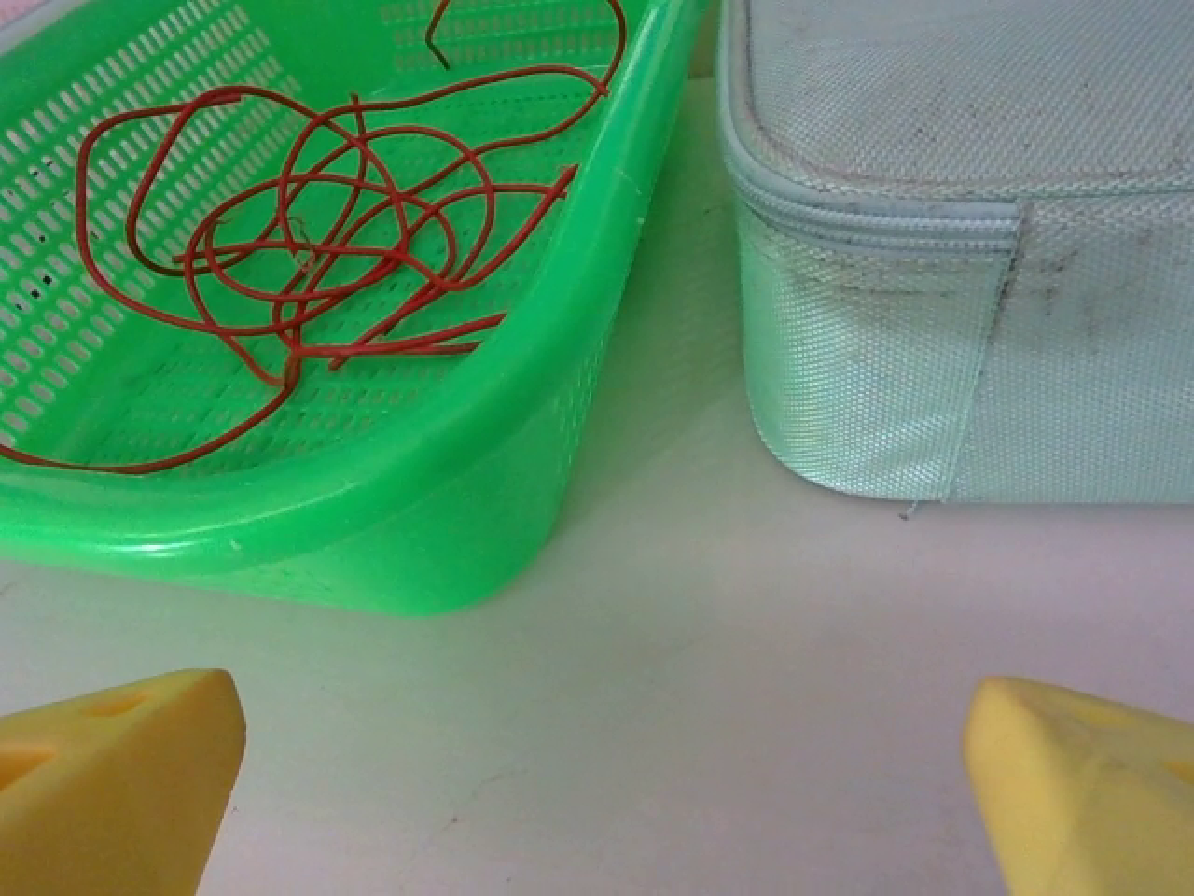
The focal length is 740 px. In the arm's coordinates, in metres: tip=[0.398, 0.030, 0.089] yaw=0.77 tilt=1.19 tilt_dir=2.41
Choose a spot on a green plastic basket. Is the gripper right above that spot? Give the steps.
Green plastic basket: pixel (467, 516)
Going straight down, the gripper lands at: (668, 851)
Error right in the picture ≈ -0.033 m
Error up in the picture ≈ 0.053 m
Picture right, in the arm's axes = (cos(yaw), sin(yaw)) = (cos(0.77), sin(0.77)) = (0.718, 0.696)
Picture up, in the arm's axes = (-sin(yaw), cos(yaw)) = (-0.696, 0.718)
Move = error right · picture right + error up · picture up = -0.033 · (0.718, 0.696) + 0.053 · (-0.696, 0.718) = (-0.061, 0.015) m
Target = tip + move = (0.398, 0.030) + (-0.061, 0.015) = (0.337, 0.045) m
Length of the move = √((-0.061)² + 0.015²) = 0.063 m
Lined up (within 0.02 m)? 0.063 ≥ 0.02, so no
